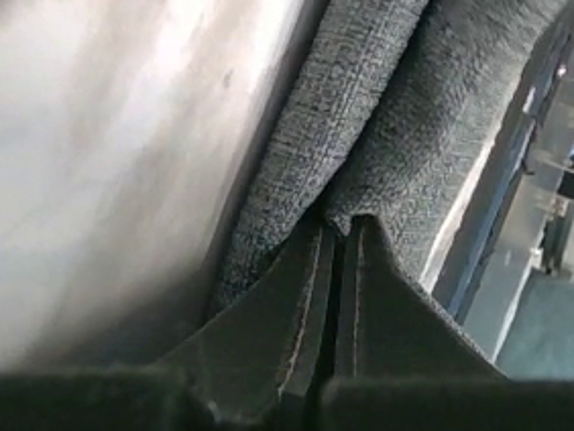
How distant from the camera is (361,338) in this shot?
8.7 cm

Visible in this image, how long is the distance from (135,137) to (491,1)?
6.2 centimetres

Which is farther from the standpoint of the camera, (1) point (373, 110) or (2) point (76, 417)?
(1) point (373, 110)

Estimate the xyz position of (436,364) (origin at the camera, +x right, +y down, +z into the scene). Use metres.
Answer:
(0.015, 0.015, 0.079)

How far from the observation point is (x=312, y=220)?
0.435 ft

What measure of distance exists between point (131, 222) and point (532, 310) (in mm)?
878

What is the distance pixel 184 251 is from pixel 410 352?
0.04 meters

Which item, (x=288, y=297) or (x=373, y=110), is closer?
(x=288, y=297)

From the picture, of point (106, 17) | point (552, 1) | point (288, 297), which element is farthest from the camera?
point (552, 1)

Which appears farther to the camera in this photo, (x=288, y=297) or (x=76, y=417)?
(x=288, y=297)

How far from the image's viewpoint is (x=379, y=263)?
0.11 metres

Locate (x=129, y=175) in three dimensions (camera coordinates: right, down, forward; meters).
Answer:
(-0.018, -0.005, 0.096)

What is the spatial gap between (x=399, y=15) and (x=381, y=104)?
0.055 feet

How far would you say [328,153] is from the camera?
0.12 m

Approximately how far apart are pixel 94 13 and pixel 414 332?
0.05 metres

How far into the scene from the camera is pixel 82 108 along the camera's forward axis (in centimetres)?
8.3

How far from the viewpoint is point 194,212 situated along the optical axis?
0.12 m

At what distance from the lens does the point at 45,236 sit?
87 mm

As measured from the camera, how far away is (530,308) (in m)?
0.92

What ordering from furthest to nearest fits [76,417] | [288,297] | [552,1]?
[552,1], [288,297], [76,417]

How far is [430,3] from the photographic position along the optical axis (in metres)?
0.12

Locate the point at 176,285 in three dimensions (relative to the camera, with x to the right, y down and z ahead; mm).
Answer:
(-15, 10, 118)

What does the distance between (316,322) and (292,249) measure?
0.091 ft
